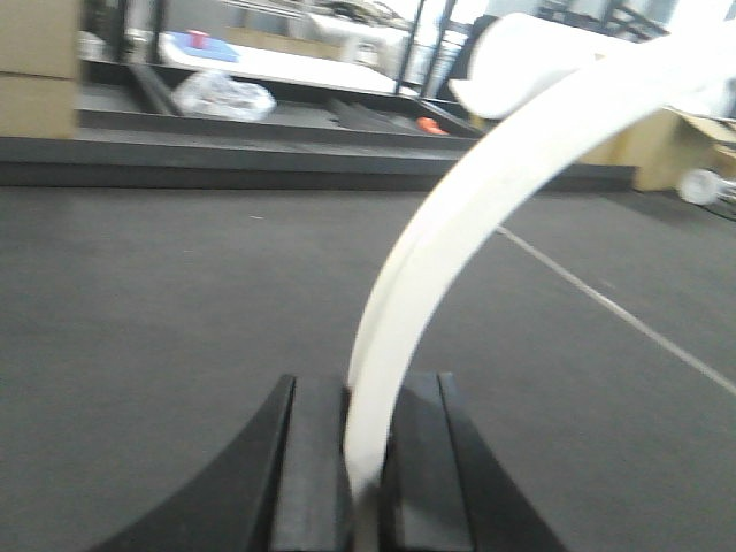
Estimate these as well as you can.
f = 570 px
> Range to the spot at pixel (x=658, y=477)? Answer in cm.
60.2 cm
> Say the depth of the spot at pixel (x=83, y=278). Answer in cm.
70.4 cm
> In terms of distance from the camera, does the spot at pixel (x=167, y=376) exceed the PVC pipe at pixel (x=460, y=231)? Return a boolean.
true
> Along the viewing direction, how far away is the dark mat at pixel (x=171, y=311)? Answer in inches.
27.0 in
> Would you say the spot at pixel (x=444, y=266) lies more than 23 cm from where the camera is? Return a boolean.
false
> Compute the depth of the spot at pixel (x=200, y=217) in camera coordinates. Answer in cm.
94.8 cm
